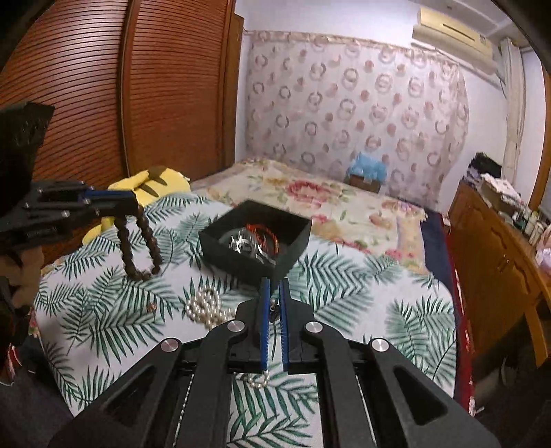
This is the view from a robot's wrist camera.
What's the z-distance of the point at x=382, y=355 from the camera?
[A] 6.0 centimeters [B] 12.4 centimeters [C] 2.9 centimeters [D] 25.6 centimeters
A
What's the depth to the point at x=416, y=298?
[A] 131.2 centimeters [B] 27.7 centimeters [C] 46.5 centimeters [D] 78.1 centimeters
B
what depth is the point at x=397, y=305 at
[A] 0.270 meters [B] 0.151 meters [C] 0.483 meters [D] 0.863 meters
A
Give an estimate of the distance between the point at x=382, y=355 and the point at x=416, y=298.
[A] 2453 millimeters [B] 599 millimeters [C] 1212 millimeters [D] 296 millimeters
D
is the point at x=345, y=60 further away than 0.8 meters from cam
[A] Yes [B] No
A
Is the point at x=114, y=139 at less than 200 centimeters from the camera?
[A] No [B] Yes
B
